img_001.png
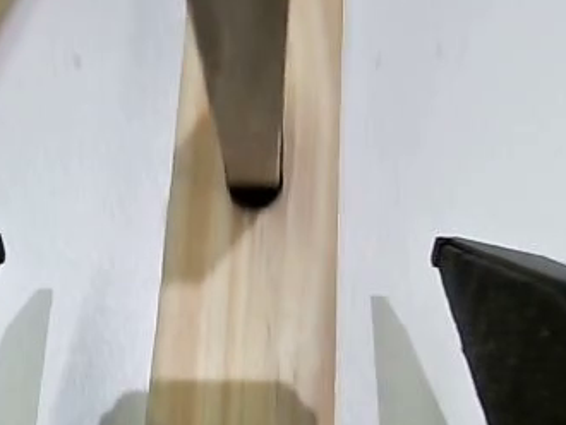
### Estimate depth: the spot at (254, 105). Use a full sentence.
Along the camera's viewing axis, the spot at (254, 105) is 2.9 inches out.

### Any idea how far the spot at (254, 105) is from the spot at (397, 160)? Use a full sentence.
The real-world distance between the spot at (254, 105) and the spot at (397, 160) is approximately 3.0 inches.

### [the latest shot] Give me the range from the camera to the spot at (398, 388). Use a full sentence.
The camera is separated from the spot at (398, 388) by 4.9 inches.

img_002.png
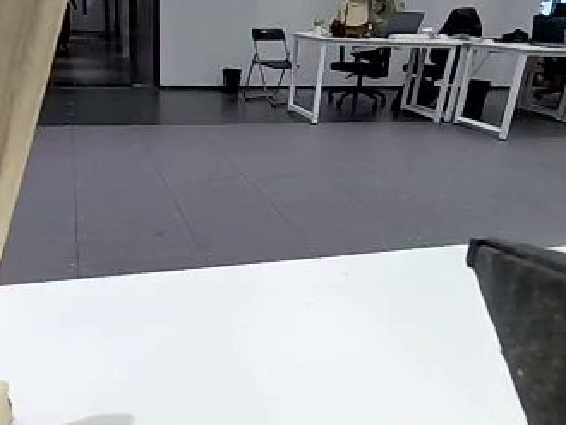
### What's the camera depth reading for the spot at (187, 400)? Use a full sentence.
The spot at (187, 400) sits 11.4 inches from the camera.

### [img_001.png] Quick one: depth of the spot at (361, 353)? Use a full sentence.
The distance from the camera to the spot at (361, 353) is 5.0 inches.

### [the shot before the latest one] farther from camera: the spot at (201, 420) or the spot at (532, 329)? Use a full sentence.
Of the spot at (201, 420) and the spot at (532, 329), the more remote from the camera is the spot at (201, 420).

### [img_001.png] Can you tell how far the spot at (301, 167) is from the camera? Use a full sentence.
The distance from the camera to the spot at (301, 167) is 4.6 inches.

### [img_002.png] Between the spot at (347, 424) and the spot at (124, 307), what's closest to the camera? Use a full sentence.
Comparing the spot at (347, 424) and the spot at (124, 307), the smaller distance from the camera belongs to the spot at (347, 424).

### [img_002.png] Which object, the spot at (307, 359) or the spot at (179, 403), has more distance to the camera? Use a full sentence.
Measured from the camera, the farther of the spot at (307, 359) and the spot at (179, 403) is the spot at (307, 359).

